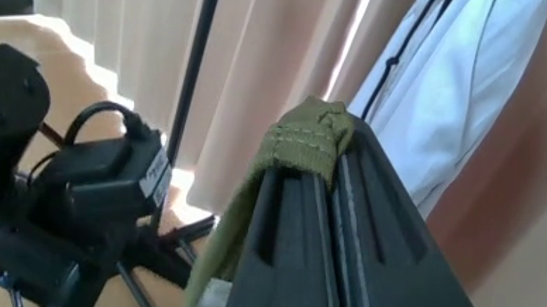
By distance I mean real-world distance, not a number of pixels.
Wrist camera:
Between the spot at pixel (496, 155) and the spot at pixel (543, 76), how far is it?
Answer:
119 millimeters
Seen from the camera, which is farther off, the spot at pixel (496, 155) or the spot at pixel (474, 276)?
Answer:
the spot at pixel (474, 276)
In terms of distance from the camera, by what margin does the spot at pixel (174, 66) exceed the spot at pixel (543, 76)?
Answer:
460 millimeters
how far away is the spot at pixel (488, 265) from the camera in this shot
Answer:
657 millimeters
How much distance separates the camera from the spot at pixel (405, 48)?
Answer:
560 millimeters
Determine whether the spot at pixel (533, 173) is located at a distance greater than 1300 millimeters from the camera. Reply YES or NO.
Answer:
NO
